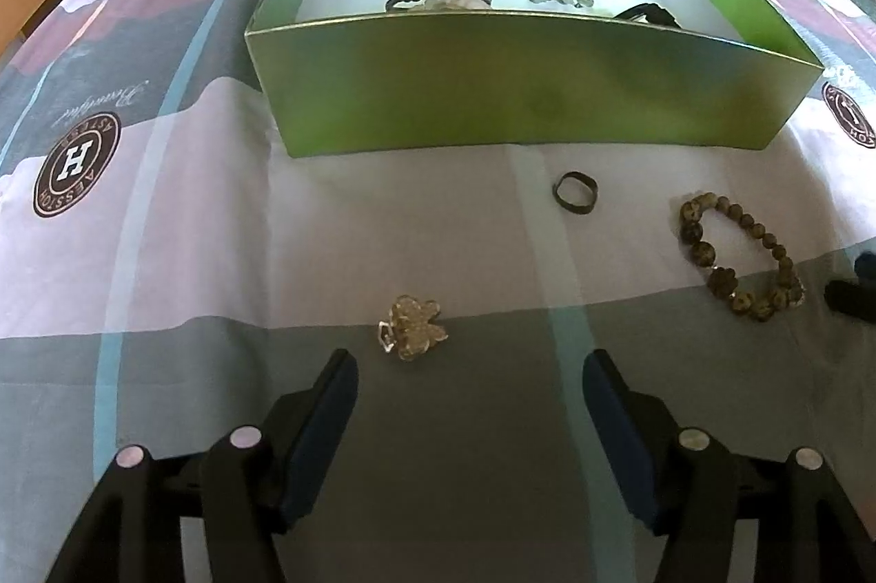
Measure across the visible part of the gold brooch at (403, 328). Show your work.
Actual span ~ 2.5 cm
Edges: (380, 343), (440, 307)
Span in the image = sqrt((440 - 380)**2 + (343 - 307)**2) = 70 px
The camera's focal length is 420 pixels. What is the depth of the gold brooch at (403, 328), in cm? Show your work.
Depth = focal length * actual span / span in the image = 420 * 2.5 / 70 = 15.0 cm
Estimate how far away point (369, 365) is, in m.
0.14
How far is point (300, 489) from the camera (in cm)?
6.7
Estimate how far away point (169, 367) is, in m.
0.13
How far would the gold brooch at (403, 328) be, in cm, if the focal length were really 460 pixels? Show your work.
Depth = focal length * actual span / span in the image = 460 * 2.5 / 70 = 16.4 cm
